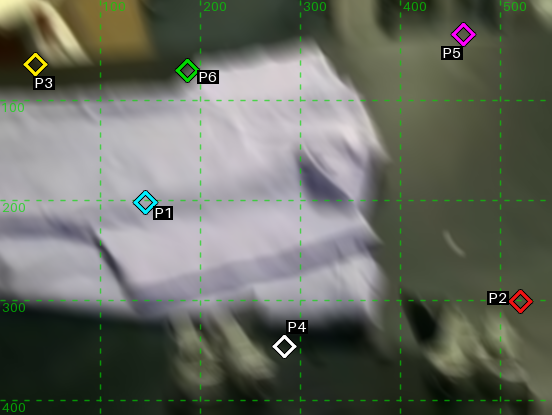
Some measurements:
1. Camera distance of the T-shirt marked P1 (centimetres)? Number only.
35.2
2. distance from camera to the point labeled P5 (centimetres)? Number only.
54.8
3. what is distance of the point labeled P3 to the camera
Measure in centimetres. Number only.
66.0
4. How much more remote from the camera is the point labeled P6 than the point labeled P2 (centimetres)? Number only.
33.0
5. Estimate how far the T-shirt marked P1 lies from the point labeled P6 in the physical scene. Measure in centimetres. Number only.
27.9
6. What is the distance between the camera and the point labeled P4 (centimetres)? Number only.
24.9
